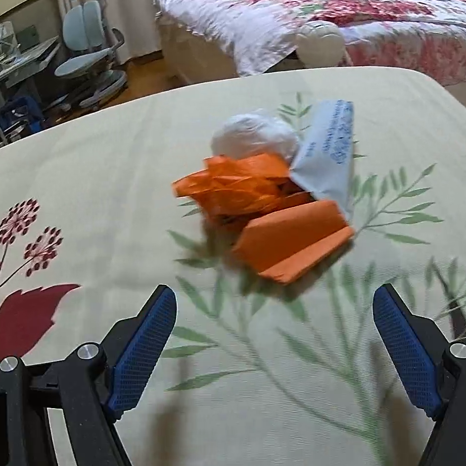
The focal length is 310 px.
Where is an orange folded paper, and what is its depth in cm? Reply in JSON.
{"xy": [292, 240], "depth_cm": 14.8}
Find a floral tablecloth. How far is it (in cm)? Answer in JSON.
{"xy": [87, 198], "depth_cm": 20.4}
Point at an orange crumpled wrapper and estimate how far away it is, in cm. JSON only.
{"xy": [240, 186], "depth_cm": 14.4}
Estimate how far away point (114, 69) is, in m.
2.219
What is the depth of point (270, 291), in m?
0.146
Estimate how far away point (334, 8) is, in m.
0.564
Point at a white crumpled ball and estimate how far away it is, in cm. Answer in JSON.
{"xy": [253, 136], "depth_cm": 17.6}
